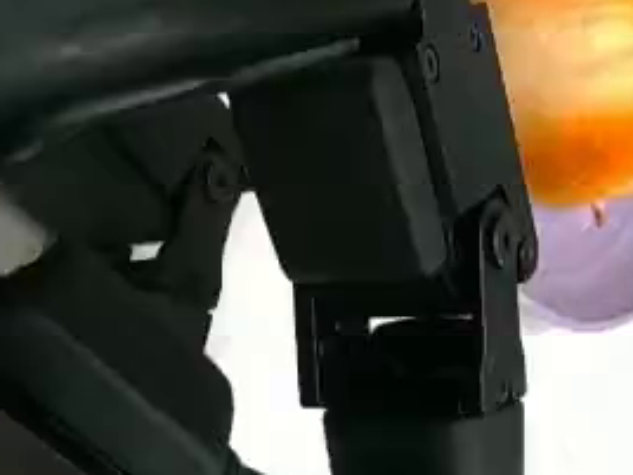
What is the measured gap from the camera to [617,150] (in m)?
0.228

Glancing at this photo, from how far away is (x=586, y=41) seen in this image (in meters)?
0.220

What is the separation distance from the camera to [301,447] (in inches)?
8.85

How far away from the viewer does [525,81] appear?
8.68 inches

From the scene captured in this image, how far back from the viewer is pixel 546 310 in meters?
0.248
